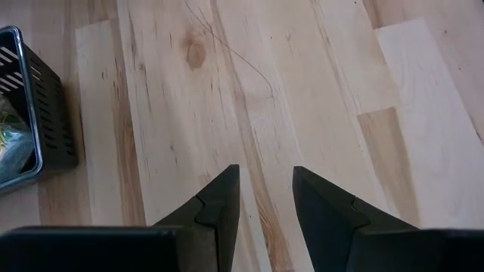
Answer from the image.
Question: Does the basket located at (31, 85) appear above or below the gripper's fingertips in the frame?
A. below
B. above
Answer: B

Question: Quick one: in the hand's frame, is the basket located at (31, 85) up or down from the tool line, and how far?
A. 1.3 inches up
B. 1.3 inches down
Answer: A

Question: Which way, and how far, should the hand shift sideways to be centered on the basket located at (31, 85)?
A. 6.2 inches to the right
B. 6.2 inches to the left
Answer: B

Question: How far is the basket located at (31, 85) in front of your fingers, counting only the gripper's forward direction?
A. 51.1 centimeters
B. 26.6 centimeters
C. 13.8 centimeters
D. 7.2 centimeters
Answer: D

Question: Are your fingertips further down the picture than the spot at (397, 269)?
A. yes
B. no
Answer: B

